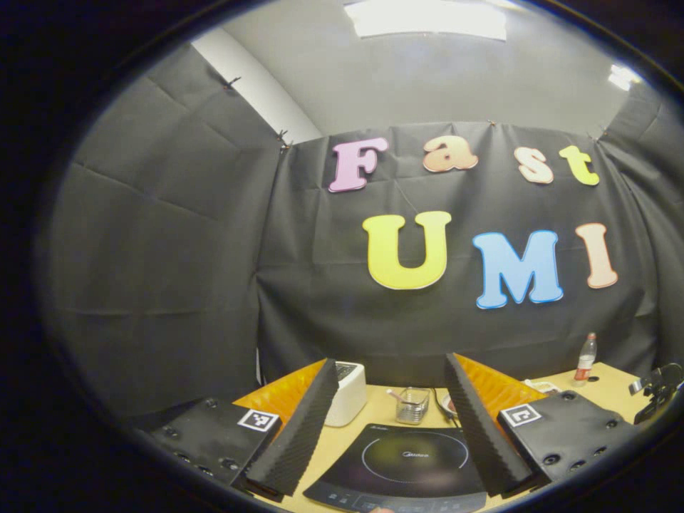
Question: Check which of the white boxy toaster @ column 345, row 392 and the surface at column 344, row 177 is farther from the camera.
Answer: surface at column 344, row 177

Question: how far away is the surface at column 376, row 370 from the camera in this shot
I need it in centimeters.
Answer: 81.1

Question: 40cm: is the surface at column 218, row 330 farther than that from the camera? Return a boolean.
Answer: True

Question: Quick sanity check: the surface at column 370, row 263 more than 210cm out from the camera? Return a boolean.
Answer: False

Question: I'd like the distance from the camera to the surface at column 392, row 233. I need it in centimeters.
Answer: 91.7

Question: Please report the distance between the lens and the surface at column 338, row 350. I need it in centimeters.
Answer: 88.3

